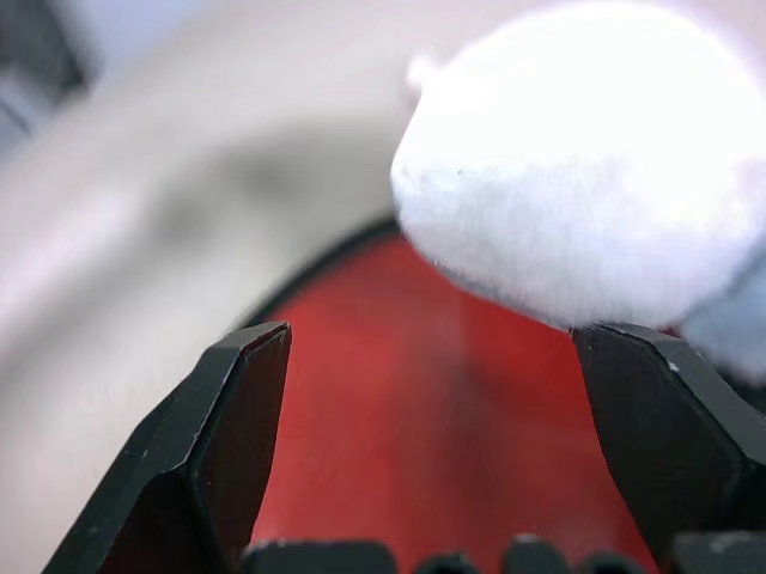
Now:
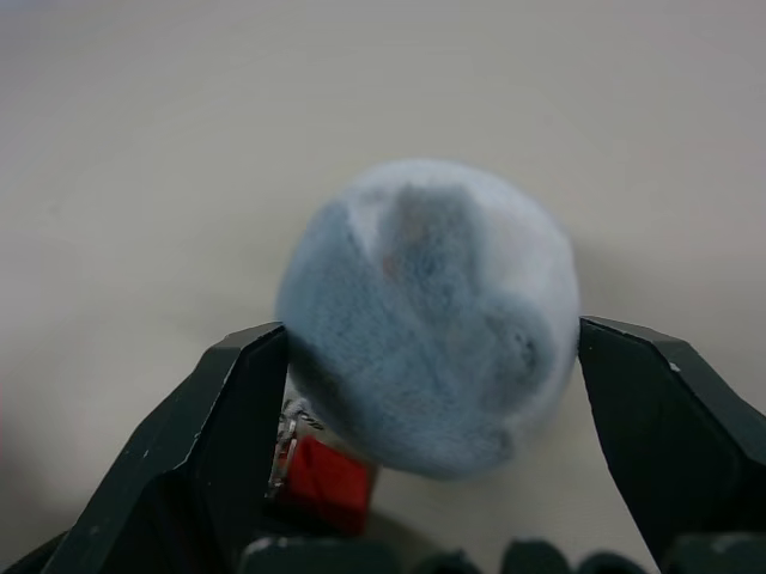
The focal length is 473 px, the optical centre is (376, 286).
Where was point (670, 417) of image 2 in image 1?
on the gripper
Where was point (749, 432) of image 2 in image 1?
on the gripper
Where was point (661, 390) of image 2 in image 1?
on the gripper
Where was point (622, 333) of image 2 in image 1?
on the gripper
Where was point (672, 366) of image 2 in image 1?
on the gripper
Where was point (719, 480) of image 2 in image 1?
on the gripper
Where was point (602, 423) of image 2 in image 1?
on the gripper
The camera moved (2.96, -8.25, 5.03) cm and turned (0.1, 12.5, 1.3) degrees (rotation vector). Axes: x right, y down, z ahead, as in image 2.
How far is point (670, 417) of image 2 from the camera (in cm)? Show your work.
Match in image 1: it moves with the camera, so can't triangulate
Depth by eye ≈ 6.9 cm
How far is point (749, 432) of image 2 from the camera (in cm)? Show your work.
Match in image 1: it moves with the camera, so can't triangulate
Depth by eye ≈ 6.1 cm
